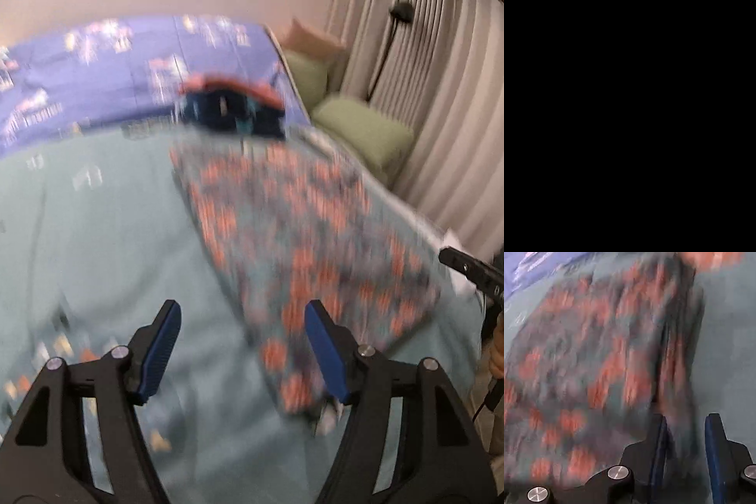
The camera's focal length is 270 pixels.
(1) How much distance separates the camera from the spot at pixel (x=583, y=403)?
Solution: About 0.200 m
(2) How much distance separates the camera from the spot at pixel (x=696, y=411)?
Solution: About 0.161 m
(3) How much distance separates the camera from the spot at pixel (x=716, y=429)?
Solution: About 0.104 m
